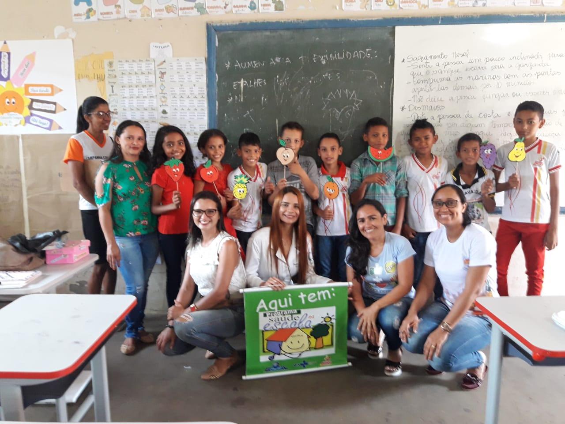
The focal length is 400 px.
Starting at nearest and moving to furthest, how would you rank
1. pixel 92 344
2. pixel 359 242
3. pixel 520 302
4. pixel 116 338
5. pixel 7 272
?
pixel 92 344 < pixel 520 302 < pixel 7 272 < pixel 359 242 < pixel 116 338

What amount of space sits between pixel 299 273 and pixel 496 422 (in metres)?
1.23

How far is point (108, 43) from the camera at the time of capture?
3096mm

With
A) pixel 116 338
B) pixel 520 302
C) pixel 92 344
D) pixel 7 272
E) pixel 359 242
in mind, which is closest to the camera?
pixel 92 344

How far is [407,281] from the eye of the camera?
2369 millimetres

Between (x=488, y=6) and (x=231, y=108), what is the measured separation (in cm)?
200

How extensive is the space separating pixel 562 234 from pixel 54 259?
357 cm

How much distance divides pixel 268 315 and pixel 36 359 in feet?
4.06

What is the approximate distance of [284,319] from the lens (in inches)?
90.3

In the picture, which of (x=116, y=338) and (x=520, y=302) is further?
(x=116, y=338)

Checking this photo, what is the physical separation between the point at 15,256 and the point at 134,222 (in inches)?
27.9

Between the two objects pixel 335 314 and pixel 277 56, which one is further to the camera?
pixel 277 56

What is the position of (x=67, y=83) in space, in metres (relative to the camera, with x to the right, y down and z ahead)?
(-1.68, -1.01, 3.17)

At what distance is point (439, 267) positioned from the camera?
2.30 m

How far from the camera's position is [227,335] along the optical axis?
232 cm

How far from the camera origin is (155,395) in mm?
2223

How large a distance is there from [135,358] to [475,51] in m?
3.20

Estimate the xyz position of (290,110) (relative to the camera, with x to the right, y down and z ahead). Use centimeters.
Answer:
(6, -77, 306)

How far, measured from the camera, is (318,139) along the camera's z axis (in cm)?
308

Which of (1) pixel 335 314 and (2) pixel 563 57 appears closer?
(1) pixel 335 314

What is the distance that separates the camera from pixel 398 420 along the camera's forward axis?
2.00 m

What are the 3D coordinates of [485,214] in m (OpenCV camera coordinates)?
(1.48, 0.02, 2.95)

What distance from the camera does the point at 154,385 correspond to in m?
2.31
